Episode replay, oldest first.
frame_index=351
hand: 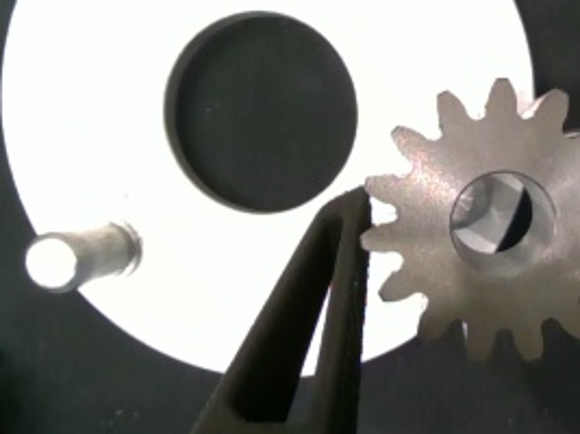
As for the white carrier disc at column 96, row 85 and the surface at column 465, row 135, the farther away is the white carrier disc at column 96, row 85.
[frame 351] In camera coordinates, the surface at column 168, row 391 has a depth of 8.1 in.
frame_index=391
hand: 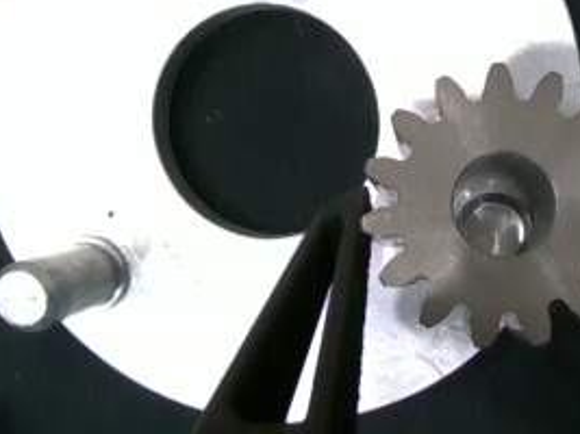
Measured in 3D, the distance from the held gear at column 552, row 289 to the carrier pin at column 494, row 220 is 0.6 in.
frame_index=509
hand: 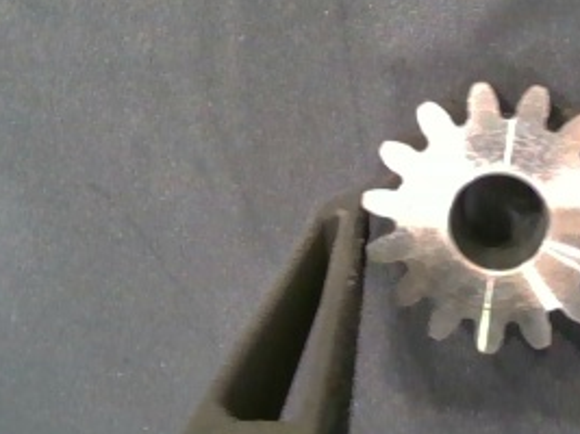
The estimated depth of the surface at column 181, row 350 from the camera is 6.0 in.
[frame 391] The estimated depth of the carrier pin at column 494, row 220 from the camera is 4.4 in.
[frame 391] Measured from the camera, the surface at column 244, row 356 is 3.4 in away.
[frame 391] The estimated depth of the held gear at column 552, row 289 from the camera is 4.0 in.
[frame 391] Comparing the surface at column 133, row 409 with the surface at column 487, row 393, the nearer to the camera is the surface at column 487, row 393.
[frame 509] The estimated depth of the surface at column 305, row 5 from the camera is 5.2 in.
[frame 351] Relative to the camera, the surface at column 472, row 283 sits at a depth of 4.0 in.
